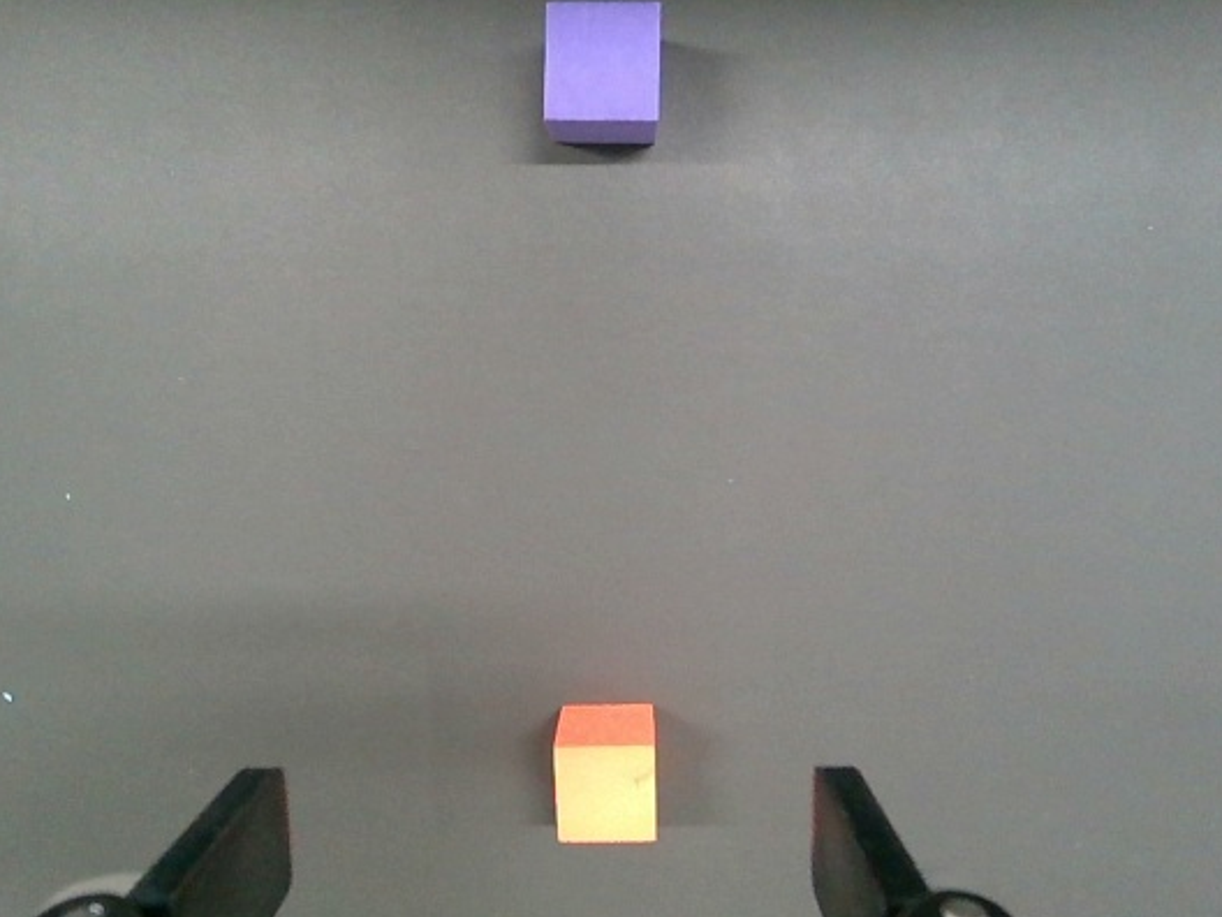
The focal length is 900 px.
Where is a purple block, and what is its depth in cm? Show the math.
Position in the image: (602, 45)
Opposite edges: (544, 71), (658, 74)
Size in the image = sqrt((658 - 544)**2 + (74 - 71)**2) = 114 px
Actual size ~ 6.1 cm
Distance = focal length * actual size / size in the image = 900 * 6.1 / 114 = 48.2 cm
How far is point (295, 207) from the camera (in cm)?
54.7
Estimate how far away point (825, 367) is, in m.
0.55
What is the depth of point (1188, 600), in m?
0.56
